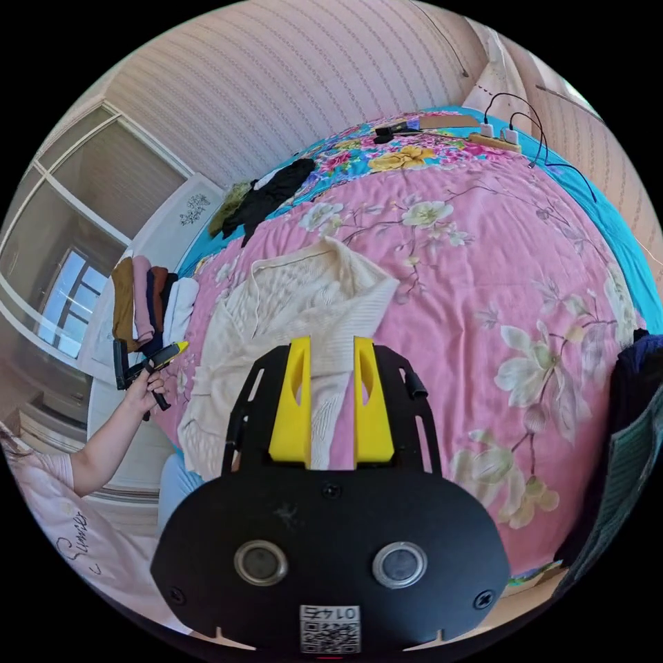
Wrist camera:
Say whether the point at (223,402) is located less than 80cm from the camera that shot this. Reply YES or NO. YES
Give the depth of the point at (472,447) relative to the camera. Approx. 16.2cm
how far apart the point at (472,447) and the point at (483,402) Approx. 5.2cm
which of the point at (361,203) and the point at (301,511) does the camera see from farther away The point at (361,203)
